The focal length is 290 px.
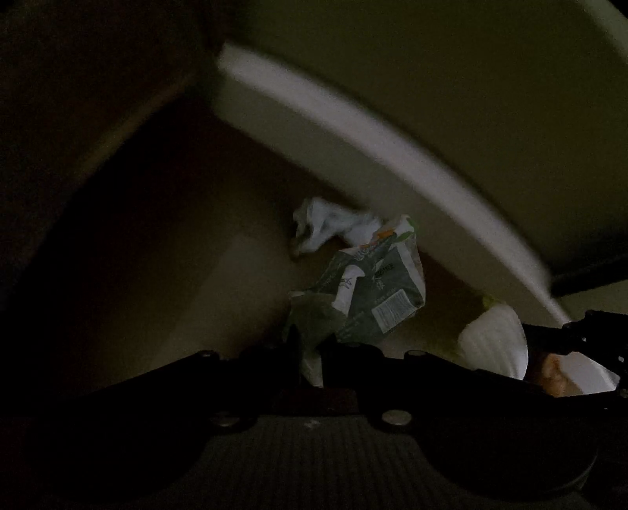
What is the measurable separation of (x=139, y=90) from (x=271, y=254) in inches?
8.85

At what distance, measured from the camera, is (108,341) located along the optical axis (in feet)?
0.87

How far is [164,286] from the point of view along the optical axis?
295 mm

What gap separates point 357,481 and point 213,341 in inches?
11.19

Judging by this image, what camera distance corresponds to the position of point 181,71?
0.17m

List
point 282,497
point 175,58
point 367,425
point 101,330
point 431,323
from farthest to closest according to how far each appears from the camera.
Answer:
point 431,323 → point 101,330 → point 175,58 → point 367,425 → point 282,497

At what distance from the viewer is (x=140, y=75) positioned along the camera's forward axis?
0.14 m

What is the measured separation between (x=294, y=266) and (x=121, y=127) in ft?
0.77

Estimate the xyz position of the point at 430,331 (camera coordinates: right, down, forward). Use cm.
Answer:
(14.8, 8.8, 34.4)

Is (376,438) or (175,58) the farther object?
(175,58)

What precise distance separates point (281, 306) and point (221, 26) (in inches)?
11.36

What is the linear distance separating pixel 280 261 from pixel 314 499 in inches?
11.74

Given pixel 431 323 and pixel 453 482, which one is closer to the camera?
pixel 453 482

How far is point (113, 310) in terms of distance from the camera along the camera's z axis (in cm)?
27.3

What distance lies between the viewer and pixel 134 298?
283 millimetres

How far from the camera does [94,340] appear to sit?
10.22 inches

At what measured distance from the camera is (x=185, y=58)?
166 mm

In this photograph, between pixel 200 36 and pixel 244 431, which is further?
pixel 200 36

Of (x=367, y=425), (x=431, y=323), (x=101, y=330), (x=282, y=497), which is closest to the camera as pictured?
(x=282, y=497)

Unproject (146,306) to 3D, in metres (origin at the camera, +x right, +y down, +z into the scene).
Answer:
(-0.189, 0.049, 0.285)

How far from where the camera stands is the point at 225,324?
303 millimetres

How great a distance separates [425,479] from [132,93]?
23.8 cm

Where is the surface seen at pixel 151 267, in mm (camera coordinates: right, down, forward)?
(-187, 5, 295)
